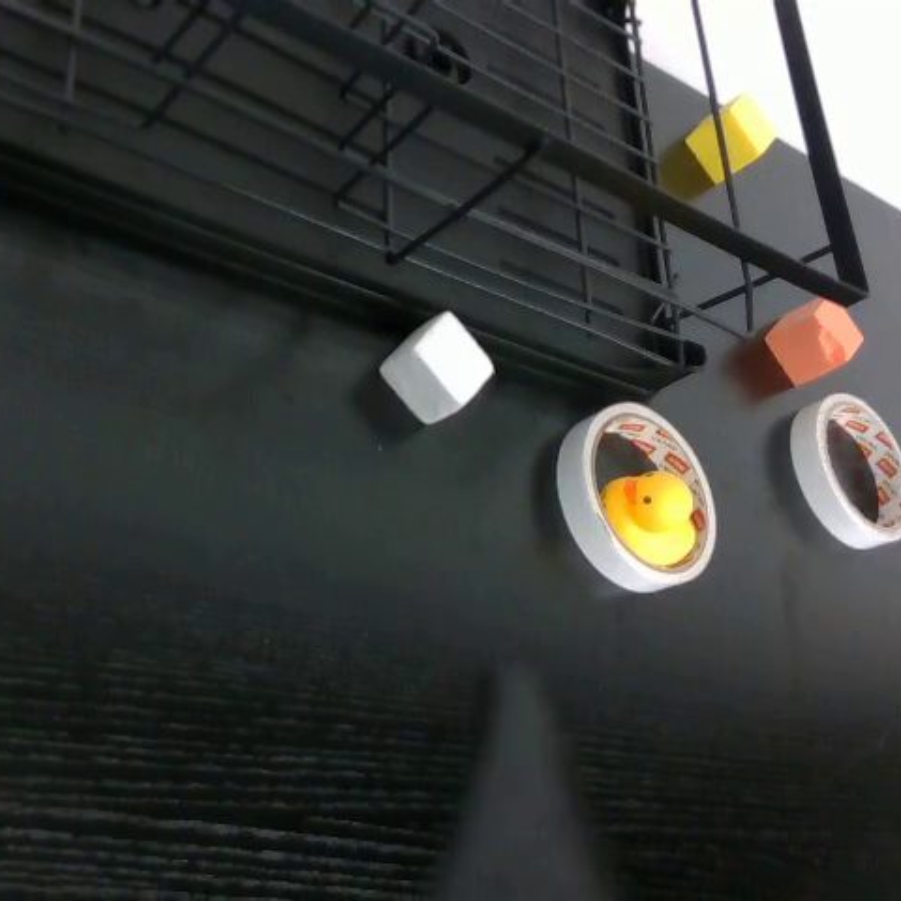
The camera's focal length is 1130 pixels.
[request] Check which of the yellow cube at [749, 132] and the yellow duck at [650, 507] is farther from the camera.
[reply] The yellow cube.
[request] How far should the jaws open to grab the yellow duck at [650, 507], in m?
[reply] 0.039 meters.
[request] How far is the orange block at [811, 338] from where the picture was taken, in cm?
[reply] 71.0 centimeters.
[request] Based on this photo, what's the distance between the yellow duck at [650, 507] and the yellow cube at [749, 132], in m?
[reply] 0.327 meters.
